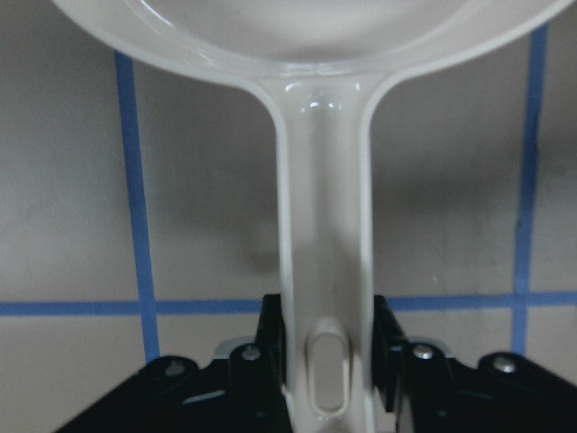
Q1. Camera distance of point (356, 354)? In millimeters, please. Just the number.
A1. 148

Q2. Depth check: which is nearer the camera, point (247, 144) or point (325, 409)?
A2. point (325, 409)

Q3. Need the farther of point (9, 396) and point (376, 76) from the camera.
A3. point (9, 396)

